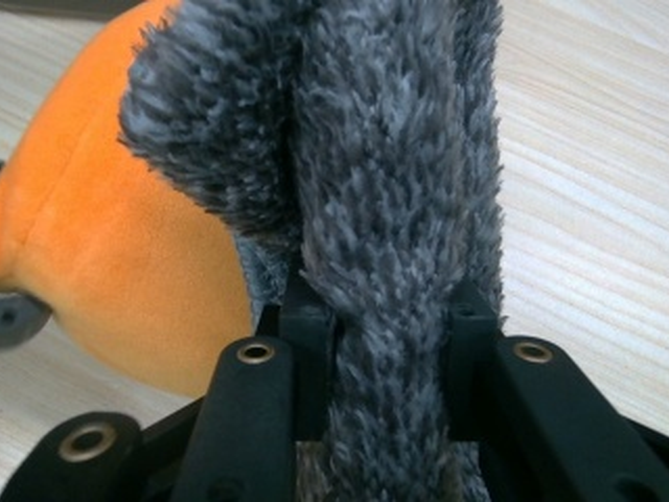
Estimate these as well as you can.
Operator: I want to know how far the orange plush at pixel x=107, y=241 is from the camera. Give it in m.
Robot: 0.094
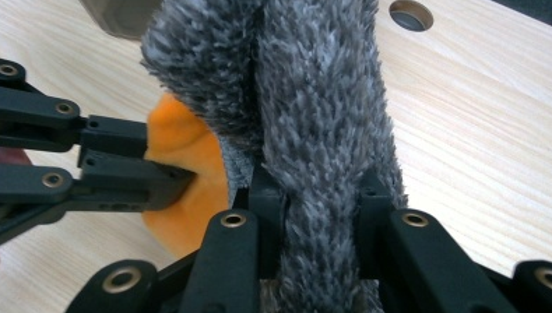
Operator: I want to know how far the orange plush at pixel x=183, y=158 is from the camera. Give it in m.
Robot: 0.109
